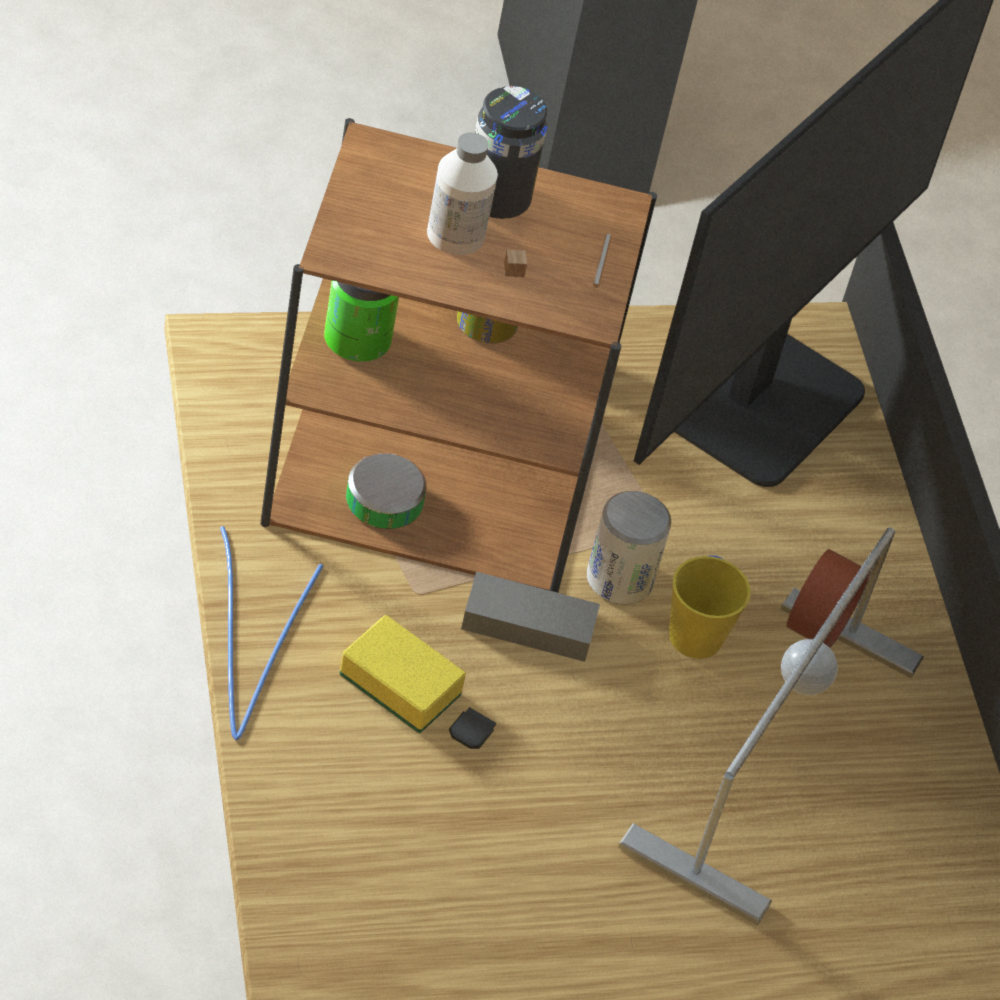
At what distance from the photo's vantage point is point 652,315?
3.459m

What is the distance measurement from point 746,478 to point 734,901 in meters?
0.573

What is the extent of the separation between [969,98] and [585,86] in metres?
0.837

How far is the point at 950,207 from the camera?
474.0 centimetres

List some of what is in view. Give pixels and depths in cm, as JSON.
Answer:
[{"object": "plug", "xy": [472, 729], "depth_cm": 302.1}]

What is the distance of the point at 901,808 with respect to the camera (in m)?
3.045

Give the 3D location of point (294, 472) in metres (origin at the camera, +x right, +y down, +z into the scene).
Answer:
(-0.225, -0.030, 3.212)

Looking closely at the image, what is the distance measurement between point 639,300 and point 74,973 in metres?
1.460

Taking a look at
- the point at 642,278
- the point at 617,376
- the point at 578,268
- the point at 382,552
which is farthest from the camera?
the point at 642,278

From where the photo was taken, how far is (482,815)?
2963 mm

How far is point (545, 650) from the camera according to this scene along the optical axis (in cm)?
310.9

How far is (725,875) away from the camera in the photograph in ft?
9.659

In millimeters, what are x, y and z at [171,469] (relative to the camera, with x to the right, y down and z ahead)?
(-463, -43, 4145)

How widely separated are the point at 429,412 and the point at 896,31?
7.307 ft

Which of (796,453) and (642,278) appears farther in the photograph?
(642,278)

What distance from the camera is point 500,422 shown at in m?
3.041

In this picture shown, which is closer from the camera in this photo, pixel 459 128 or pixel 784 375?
pixel 784 375

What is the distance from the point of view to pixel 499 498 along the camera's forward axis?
10.599ft
